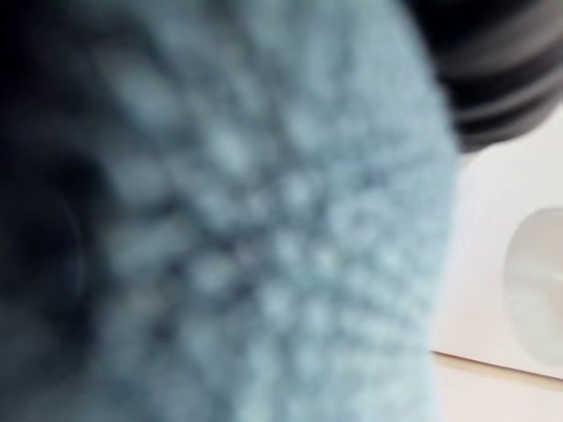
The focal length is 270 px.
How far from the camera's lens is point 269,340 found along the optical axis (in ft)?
0.244

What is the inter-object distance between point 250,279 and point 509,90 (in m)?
0.093

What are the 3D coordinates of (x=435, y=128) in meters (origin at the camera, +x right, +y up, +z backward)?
(0.036, 0.022, -0.065)

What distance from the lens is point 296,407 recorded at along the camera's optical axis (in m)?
0.073

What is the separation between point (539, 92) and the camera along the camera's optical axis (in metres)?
0.077

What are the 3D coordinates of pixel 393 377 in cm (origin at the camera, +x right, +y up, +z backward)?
(2.4, -3.6, -6.0)

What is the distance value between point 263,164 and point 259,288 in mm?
22

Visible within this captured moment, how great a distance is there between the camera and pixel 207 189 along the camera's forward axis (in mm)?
40

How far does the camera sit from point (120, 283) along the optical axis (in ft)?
0.115

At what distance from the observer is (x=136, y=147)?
36 millimetres

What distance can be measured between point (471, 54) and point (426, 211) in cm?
3.8

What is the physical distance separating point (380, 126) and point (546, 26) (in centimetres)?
3.4

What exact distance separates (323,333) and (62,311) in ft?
0.142

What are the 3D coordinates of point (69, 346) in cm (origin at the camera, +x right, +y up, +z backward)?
(-2.5, -1.4, -3.0)

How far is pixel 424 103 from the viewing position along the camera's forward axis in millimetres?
61

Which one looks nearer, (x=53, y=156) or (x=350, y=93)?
(x=53, y=156)

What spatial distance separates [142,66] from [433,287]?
0.268 ft

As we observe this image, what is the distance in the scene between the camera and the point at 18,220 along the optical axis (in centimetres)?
3.8

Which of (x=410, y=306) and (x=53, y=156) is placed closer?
(x=53, y=156)

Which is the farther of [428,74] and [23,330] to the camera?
[428,74]

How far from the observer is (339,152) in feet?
0.205
